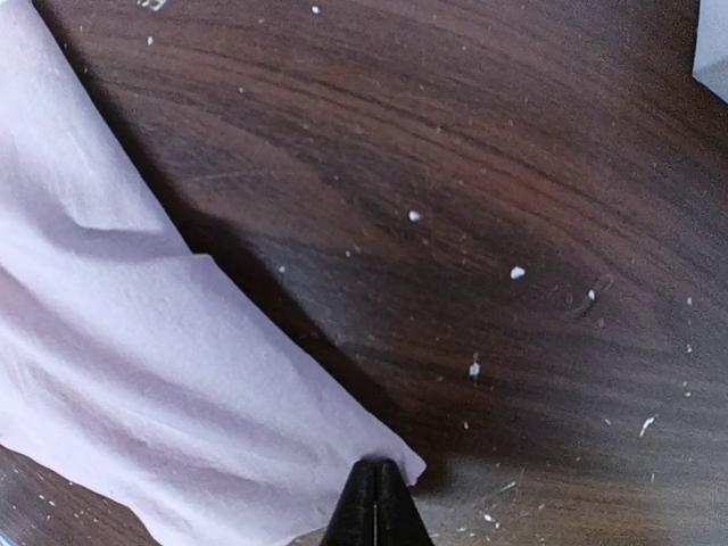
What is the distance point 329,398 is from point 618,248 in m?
0.080

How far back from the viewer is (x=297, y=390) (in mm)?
90

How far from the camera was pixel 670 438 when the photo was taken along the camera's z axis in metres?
0.087

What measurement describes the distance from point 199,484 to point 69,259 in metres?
0.077

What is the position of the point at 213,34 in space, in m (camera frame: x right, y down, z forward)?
(-0.040, -0.061, 0.082)

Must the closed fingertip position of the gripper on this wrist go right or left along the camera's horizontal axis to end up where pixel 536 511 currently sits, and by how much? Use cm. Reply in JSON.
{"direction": "right", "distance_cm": 4.8}

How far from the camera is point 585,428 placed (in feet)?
0.290

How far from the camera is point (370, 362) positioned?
90 millimetres

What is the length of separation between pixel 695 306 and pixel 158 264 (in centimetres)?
14.4

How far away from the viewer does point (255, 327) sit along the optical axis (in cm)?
8.9

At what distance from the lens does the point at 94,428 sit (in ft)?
0.323

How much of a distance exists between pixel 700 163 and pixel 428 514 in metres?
0.125

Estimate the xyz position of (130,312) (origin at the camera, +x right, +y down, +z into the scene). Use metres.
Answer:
(-0.063, 0.011, 0.088)

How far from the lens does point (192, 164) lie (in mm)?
87

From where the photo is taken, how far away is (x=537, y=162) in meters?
0.080

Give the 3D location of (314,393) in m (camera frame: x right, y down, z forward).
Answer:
(-0.013, 0.030, 0.091)

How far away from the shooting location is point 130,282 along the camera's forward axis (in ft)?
0.284

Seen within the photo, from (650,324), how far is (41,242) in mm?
174

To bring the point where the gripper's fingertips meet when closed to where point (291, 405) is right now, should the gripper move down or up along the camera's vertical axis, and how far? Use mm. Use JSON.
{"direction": "up", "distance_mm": 21}

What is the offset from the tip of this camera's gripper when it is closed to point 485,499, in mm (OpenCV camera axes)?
(31, 11, 2)

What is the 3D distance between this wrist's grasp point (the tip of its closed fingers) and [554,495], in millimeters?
54

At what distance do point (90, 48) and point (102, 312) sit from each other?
82mm

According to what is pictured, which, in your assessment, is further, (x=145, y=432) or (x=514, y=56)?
(x=145, y=432)
